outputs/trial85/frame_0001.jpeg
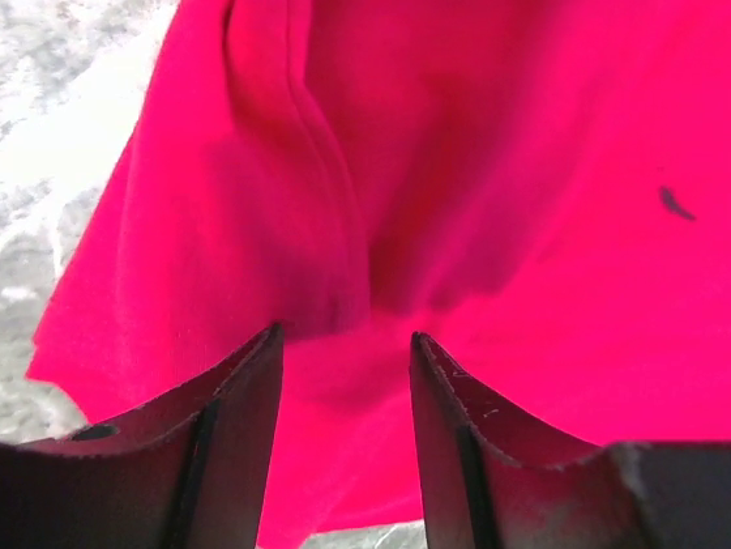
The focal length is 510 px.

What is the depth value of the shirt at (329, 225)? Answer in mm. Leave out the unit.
148
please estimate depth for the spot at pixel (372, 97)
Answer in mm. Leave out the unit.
134
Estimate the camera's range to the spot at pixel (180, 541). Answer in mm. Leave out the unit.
71
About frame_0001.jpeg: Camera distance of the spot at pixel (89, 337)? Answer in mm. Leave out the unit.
156
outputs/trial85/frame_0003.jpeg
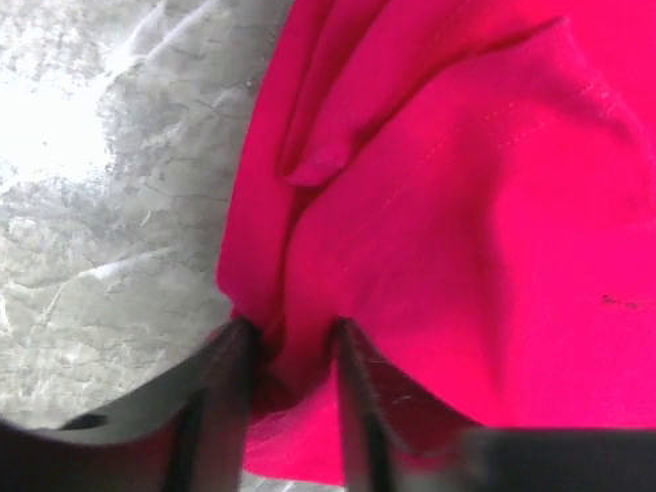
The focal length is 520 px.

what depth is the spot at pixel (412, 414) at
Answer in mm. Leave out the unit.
80
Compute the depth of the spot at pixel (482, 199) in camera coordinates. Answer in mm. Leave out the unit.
139
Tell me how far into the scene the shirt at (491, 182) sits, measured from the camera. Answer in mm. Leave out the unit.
137
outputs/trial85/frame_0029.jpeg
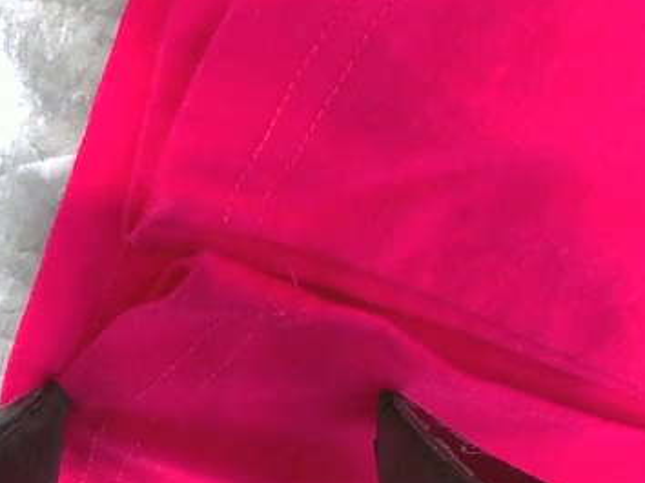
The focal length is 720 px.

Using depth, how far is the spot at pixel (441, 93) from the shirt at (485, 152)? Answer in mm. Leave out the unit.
14
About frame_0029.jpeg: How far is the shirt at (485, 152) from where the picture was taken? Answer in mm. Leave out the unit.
133
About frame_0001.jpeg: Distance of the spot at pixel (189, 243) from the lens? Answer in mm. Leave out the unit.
143
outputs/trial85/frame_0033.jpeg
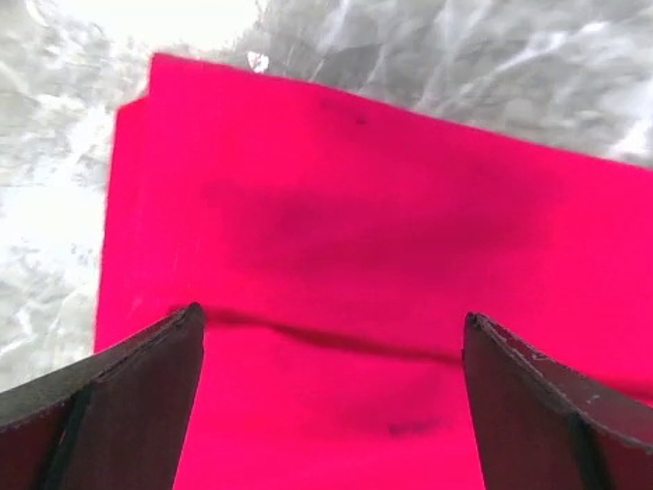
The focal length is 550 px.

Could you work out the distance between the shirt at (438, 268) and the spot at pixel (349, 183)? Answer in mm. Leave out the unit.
50
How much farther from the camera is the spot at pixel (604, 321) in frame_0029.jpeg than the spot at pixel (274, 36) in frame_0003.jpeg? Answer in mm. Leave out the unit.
32
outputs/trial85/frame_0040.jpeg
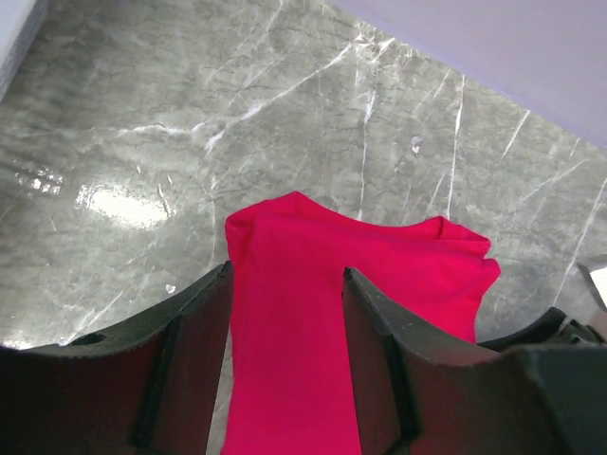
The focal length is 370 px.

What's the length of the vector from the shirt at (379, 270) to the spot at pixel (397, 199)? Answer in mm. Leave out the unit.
70
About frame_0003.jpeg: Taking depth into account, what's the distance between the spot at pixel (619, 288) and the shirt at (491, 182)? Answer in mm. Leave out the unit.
62
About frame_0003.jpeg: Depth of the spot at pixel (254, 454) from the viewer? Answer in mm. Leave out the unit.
157
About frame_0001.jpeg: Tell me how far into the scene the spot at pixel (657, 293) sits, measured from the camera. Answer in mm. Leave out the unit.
190
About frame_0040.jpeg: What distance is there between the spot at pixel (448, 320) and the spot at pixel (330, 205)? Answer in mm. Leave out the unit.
162
